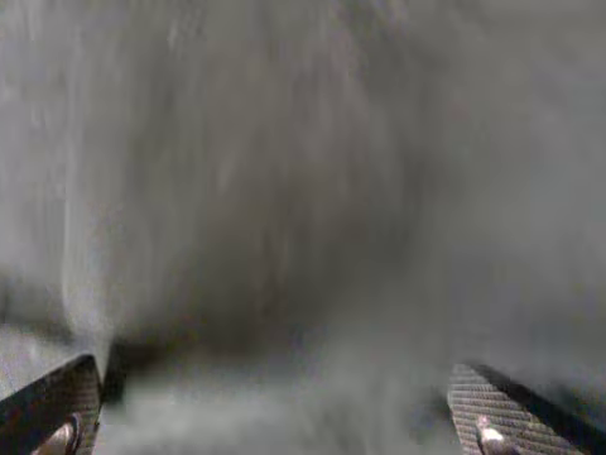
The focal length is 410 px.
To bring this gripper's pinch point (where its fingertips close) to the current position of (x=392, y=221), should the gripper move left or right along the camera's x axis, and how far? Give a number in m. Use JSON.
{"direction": "right", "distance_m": 0.025}

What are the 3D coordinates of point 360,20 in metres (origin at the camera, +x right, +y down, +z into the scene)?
(0.011, -0.038, 0.076)

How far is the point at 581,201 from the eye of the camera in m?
0.085

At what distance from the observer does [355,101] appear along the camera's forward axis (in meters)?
0.084

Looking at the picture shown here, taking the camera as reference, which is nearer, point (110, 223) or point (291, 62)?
point (291, 62)

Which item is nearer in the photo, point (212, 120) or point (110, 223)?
point (212, 120)

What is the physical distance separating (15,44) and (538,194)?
0.123m

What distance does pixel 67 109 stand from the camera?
0.327 feet

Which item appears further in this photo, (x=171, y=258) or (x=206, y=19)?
(x=171, y=258)

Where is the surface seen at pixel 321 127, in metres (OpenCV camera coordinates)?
(0.004, -0.022, 0.088)

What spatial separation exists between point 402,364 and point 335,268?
3.7 cm

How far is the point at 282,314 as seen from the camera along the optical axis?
4.63 inches

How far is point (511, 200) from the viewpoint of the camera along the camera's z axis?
3.46 inches

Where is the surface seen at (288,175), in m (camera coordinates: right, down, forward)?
(-0.003, -0.012, 0.096)

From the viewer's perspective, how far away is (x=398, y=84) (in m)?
0.080

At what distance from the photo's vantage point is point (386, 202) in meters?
0.094

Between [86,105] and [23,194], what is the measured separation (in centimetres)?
4.1

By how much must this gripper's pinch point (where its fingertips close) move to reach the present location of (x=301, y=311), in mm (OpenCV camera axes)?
(4, -11, 21)

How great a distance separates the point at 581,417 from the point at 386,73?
0.105m

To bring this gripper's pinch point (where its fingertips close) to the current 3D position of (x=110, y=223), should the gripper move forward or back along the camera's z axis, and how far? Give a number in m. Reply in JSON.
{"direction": "forward", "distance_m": 0.020}

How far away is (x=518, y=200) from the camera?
3.45 inches

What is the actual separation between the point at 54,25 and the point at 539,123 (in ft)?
0.343

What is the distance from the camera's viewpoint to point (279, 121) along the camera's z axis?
90 millimetres

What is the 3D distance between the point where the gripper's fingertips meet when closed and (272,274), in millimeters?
28

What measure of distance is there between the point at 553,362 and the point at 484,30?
0.083 metres
